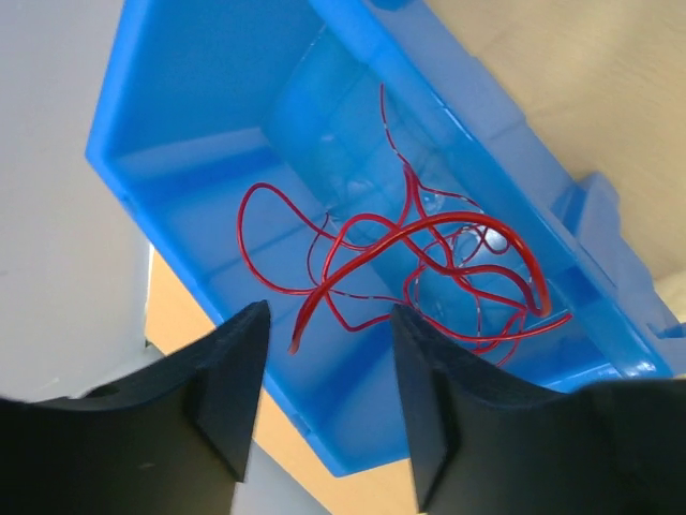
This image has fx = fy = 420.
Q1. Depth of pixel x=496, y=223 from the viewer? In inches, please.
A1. 4.3 inches.

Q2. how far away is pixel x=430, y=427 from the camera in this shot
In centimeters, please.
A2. 8.1 centimeters.

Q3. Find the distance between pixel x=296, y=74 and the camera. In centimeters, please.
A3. 25.0 centimeters.

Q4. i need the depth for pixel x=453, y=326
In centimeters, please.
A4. 26.0 centimeters.

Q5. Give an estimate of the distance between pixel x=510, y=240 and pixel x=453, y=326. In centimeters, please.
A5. 16.0 centimeters.

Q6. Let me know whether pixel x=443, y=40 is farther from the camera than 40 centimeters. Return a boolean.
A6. False

